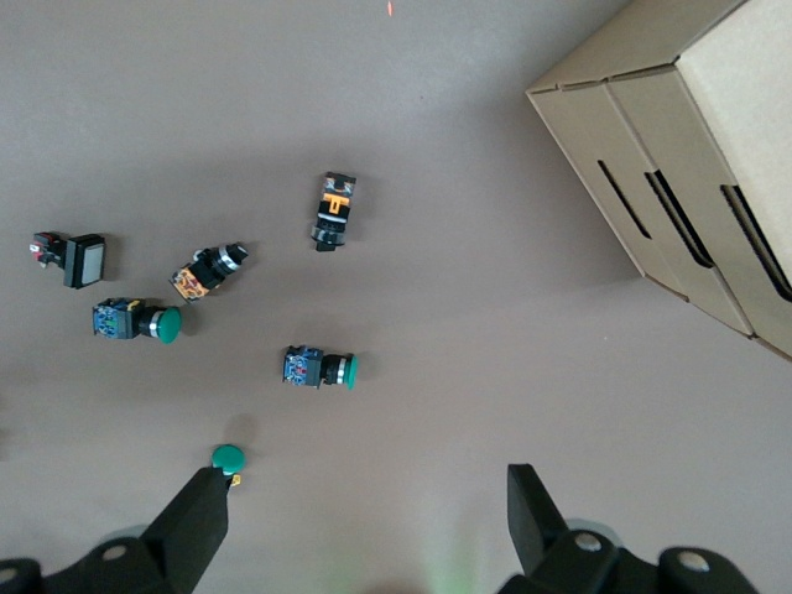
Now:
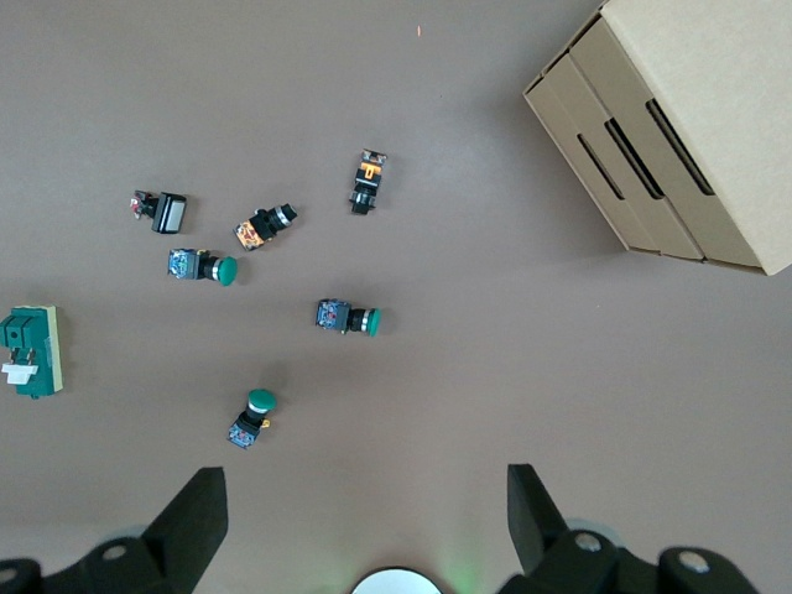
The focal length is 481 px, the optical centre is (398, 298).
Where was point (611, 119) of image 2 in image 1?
[657, 172]
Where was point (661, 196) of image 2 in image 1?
[710, 264]
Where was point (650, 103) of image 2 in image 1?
[728, 187]
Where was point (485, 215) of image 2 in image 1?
[478, 244]
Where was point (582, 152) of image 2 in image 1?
[601, 178]
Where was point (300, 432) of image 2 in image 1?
[275, 482]
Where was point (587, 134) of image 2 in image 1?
[613, 166]
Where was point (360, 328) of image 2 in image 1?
[336, 381]
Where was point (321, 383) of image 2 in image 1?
[294, 433]
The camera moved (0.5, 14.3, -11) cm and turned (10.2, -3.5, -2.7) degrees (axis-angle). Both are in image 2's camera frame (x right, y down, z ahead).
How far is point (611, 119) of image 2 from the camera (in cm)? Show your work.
Match in image 1: (657, 172)
Lens distortion: small
With the camera's turn undone = (657, 172) rotated by (-10.2, 3.5, 2.7) degrees = (692, 270)
Disparity in y = 270 - 119 = 151 px
Pixels from centre = 270 - 298 = -28 px
Depth = (focal length * move down - pixels from centre * move ahead) / disparity = (481 * 14.3 - (-28) * (-11)) / 151 = (6878.3 - 308) / 151 = 6570.3 / 151 = 43.5 cm
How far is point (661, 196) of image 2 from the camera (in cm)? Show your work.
Match in image 1: (710, 264)
Lens distortion: small
With the camera's turn undone = (710, 264) rotated by (-10.2, 3.5, 2.7) degrees = (755, 367)
Disparity in y = 367 - 196 = 171 px
Pixels from centre = 367 - 298 = 69 px
Depth = (focal length * move down - pixels from centre * move ahead) / disparity = (481 * 14.3 - 69 * (-11)) / 171 = (6878.3 - (-759)) / 171 = 7637.3 / 171 = 44.7 cm
